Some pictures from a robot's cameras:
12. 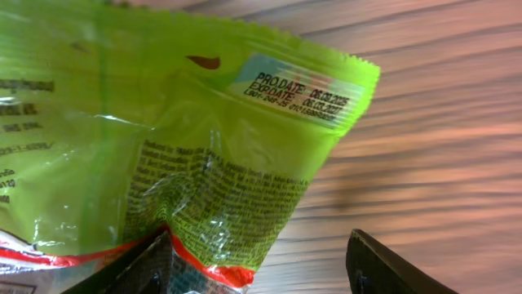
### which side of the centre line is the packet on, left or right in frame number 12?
Left

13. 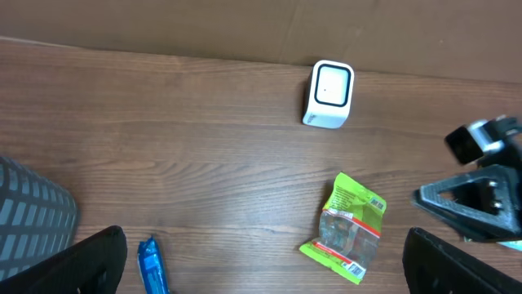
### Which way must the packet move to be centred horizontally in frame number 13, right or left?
Left

